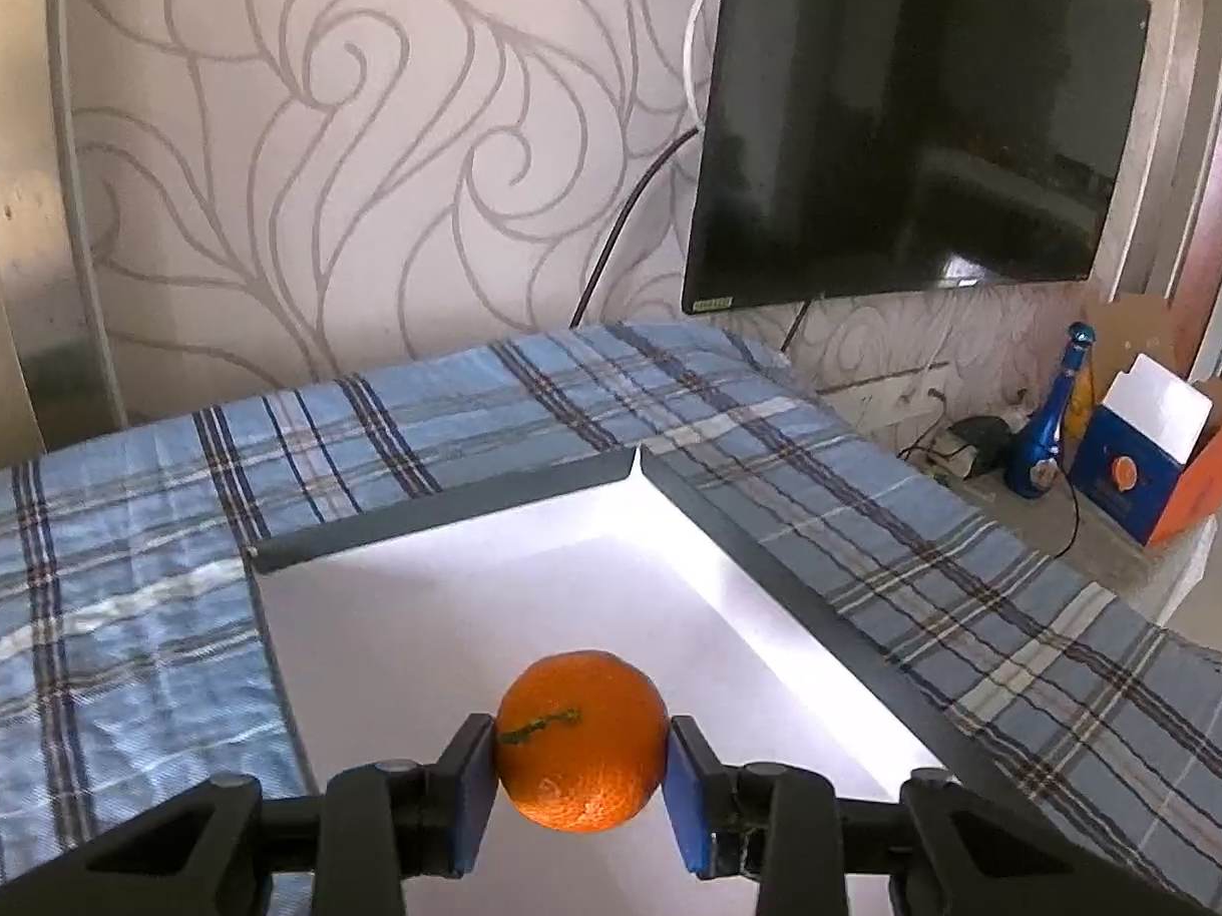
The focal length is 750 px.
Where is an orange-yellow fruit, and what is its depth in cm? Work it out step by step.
Position in the image: (580, 751)
Edge pixels: (581, 651), (581, 832)
Size in the image = 832 - 651 = 181 px
Real size ~ 3.6 cm
Distance from the camera = focal length * real size / size in the image = 750 * 3.6 / 181 = 14.9 cm
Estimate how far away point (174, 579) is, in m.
0.295
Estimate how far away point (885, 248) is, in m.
0.686
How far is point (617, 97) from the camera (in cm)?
52.8
